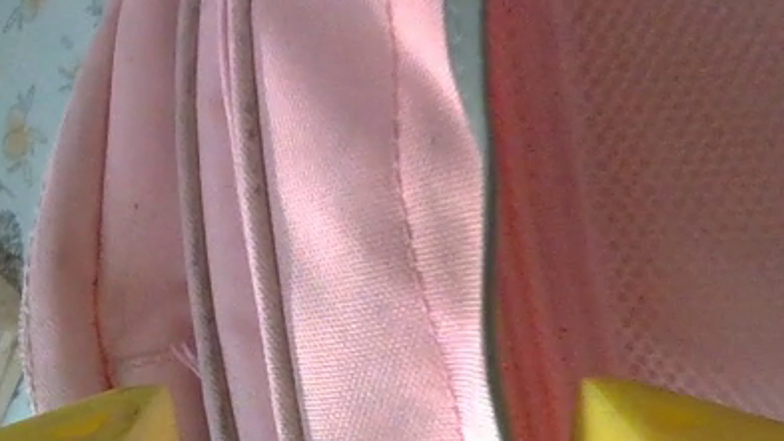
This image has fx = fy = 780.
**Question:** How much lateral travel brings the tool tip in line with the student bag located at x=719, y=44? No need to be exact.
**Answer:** Around 5 cm right.

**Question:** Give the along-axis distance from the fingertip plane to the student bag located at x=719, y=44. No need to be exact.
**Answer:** 4 cm in the pointing direction.

